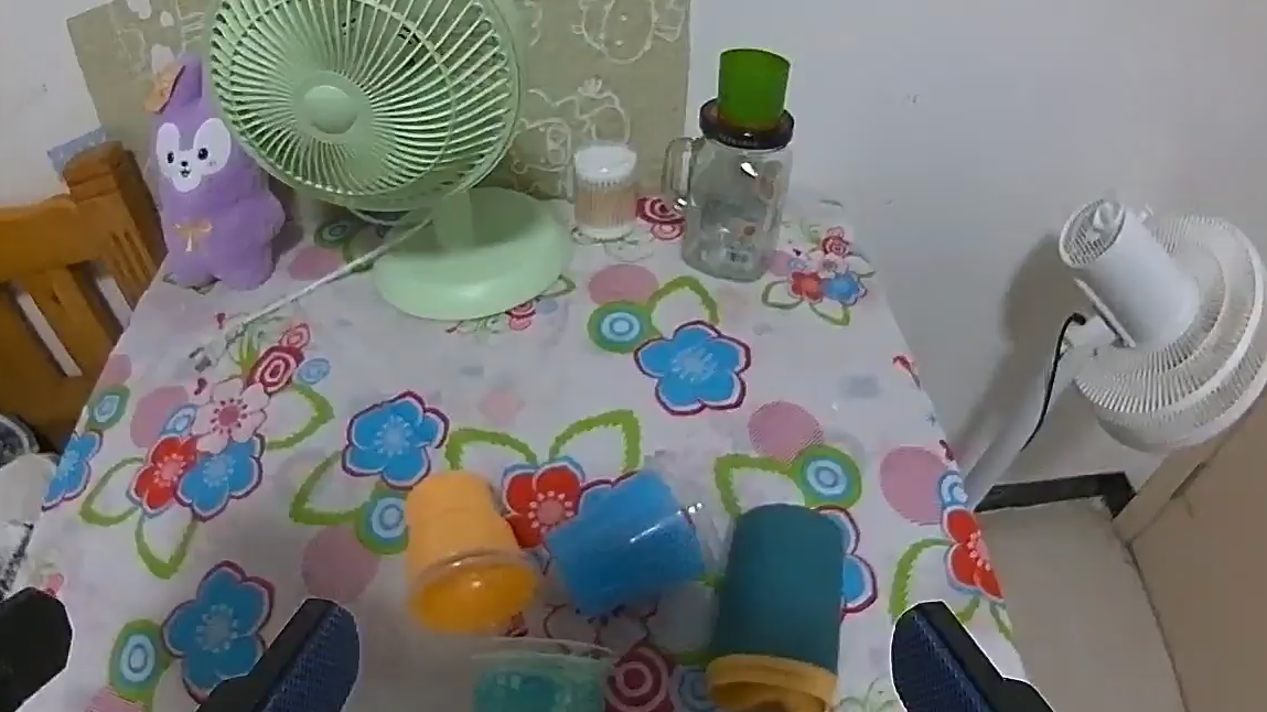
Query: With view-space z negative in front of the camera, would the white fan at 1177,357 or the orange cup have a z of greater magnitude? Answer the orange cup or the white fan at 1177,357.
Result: the white fan
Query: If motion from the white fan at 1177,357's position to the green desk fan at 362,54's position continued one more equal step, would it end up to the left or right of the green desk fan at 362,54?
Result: left
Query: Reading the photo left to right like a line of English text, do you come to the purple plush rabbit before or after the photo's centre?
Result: before
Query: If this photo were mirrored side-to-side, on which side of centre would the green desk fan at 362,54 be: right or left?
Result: right
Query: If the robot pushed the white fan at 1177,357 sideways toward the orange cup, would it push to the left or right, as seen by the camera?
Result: left
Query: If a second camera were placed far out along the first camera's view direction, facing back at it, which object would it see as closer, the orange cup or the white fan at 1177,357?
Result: the white fan
